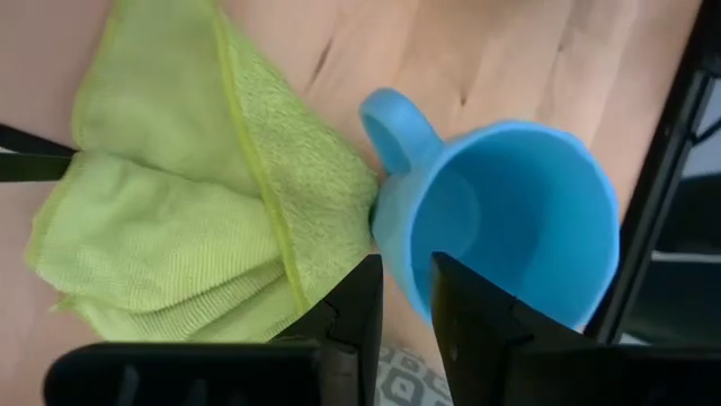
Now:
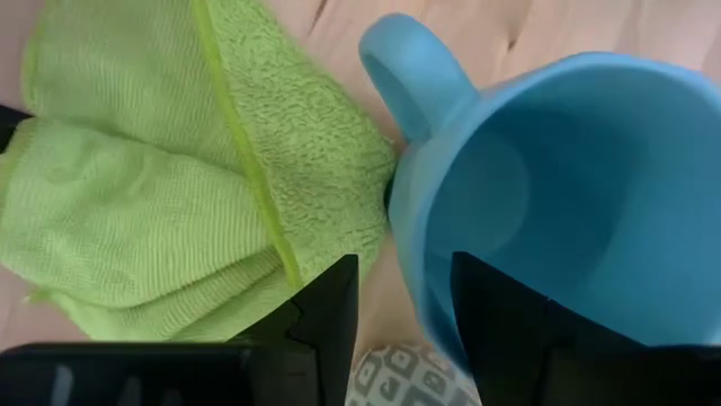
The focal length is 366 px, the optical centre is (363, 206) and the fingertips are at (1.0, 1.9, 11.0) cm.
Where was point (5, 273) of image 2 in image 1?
[34, 284]
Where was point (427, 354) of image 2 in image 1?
[404, 351]
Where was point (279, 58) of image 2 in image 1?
[288, 108]
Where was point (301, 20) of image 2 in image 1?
[301, 77]
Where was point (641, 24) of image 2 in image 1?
[555, 91]
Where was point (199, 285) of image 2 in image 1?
[216, 291]
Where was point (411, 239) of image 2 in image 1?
[399, 250]
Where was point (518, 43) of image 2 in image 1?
[468, 101]
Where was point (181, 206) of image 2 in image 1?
[203, 224]
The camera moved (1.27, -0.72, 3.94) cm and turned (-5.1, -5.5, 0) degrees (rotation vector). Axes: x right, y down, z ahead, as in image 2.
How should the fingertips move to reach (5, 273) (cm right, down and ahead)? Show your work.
Match in image 1: (34, 284)
Lens distortion: small
Without the rotation = (34, 284) rotated by (5.1, 5.5, 0) degrees = (97, 246)
Parallax in x = 97 - 5 = 92 px
Pixels from centre = 97 - 363 = -266 px
Depth = (focal length * move right - pixels from centre * move ahead) / parallax = (366 * 1.27 - (-266) * 3.94) / 92 = (464.82 - (-1048.04)) / 92 = 1512.86 / 92 = 16.4 cm
Right of the camera ≈ -16.3 cm
Down from the camera ≈ 3.1 cm
From the fingertips = (right, down, depth) - fingertips = (-16.3, 3.1, 16.4) - (1.0, 1.9, 11.0) = (-17.3, 1.2, 5.4) cm
If I closed now, would that point be between the fingertips? no
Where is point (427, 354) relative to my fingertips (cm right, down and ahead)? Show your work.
Match in image 1: (404, 351)
Lens distortion: small
Without the rotation = (404, 351) rotated by (5.1, 5.5, 0) degrees = (438, 316)
Parallax in y = 316 - 354 = -38 px
Pixels from centre = 316 - 206 = 110 px
Depth = (focal length * move down - pixels from centre * move ahead) / parallax = (366 * (-0.72) - 110 * 3.94) / (-38) = (-263.52 - 433.4) / (-38) = -696.92 / (-38) = 18.3 cm
Right of the camera = (x - centre x) * depth / focal length = (427 - 363) * 18.3 / 366 = 3.2 cm
Down from the camera = (y - centre y) * depth / focal length = (354 - 206) * 18.3 / 366 = 7.4 cm
From the fingertips = (right, down, depth) - fingertips = (3.2, 7.4, 18.3) - (1.0, 1.9, 11.0) = (2.2, 5.5, 7.3) cm
If I closed now, would that point be between the fingertips? no
